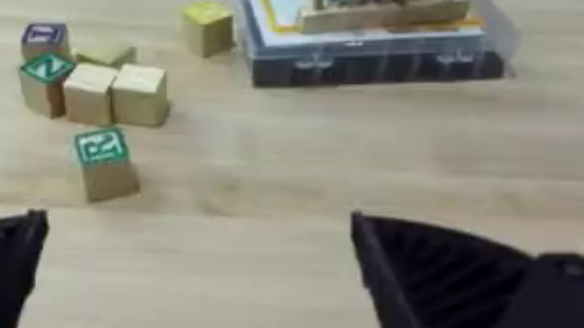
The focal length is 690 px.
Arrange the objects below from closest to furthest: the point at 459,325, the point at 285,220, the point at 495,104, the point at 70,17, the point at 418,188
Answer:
the point at 459,325
the point at 285,220
the point at 418,188
the point at 495,104
the point at 70,17

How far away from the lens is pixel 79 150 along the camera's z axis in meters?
0.39

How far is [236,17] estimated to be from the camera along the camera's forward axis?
1.901 feet

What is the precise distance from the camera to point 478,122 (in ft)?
1.62

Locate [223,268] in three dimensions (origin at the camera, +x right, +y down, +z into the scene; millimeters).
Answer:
(-38, 57, 370)

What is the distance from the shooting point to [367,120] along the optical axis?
0.48 meters

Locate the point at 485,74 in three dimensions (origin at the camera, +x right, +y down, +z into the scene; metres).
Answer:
(0.141, -0.066, 0.532)

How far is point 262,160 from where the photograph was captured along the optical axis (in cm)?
44.2

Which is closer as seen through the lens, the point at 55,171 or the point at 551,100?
the point at 55,171

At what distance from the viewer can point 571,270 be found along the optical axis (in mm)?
147

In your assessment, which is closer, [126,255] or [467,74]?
[126,255]

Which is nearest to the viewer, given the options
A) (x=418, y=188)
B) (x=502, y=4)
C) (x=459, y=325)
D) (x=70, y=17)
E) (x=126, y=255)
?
(x=459, y=325)

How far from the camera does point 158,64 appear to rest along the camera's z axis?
1.691 feet

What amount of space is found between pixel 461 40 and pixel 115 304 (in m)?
0.31

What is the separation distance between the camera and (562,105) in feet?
1.70

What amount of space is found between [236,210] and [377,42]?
0.570 feet

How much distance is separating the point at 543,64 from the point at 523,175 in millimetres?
142

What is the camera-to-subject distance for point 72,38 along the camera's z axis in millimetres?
536

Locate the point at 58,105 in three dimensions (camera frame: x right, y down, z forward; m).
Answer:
(-0.159, -0.040, 0.451)

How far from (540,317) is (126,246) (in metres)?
0.28

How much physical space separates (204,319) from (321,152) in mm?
153

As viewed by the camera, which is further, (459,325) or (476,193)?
(476,193)

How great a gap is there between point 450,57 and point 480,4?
0.07m
